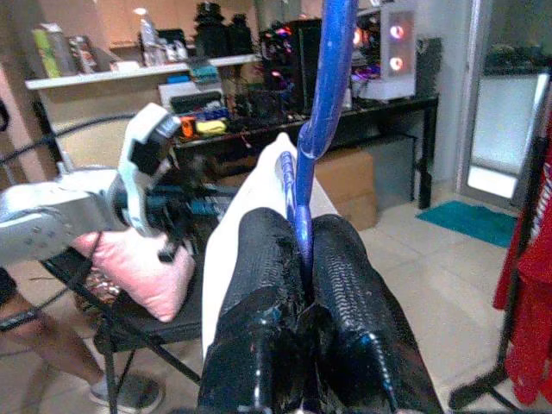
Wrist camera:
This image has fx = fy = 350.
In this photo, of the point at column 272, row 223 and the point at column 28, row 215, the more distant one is the point at column 28, row 215.
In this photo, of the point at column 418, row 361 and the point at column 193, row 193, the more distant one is the point at column 193, row 193.
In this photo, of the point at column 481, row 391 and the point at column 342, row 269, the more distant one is the point at column 481, row 391.
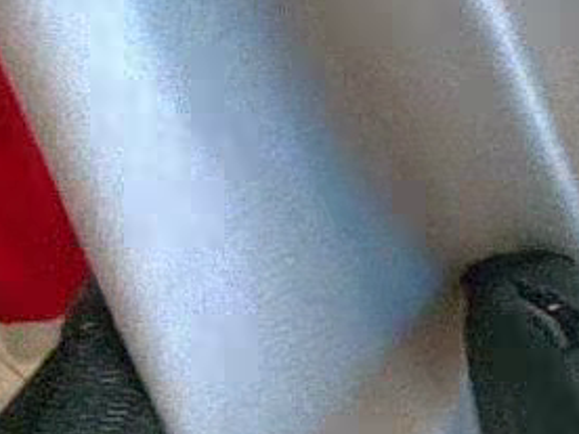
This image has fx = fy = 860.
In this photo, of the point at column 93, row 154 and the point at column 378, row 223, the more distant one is the point at column 378, row 223.
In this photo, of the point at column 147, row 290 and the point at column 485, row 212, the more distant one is the point at column 485, row 212.
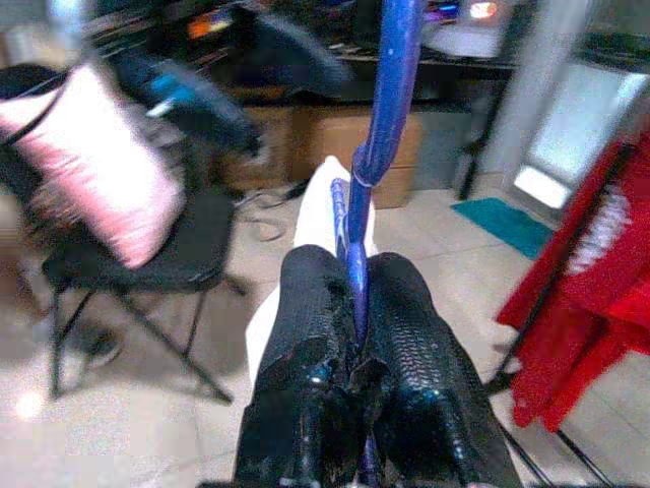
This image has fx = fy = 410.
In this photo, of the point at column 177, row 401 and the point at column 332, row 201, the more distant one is the point at column 177, row 401.
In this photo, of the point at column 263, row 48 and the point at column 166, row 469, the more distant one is the point at column 166, row 469.
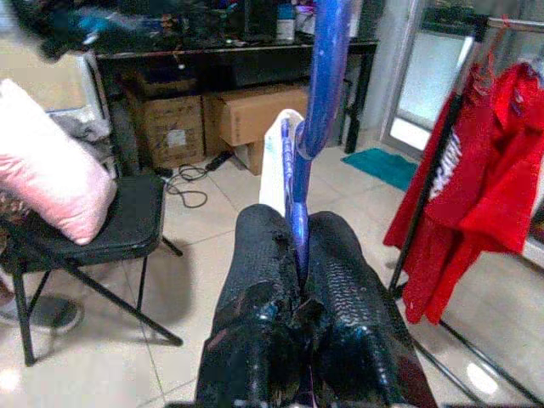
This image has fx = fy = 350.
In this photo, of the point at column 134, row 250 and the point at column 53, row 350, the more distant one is the point at column 53, row 350.
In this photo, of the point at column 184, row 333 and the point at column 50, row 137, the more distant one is the point at column 184, row 333.
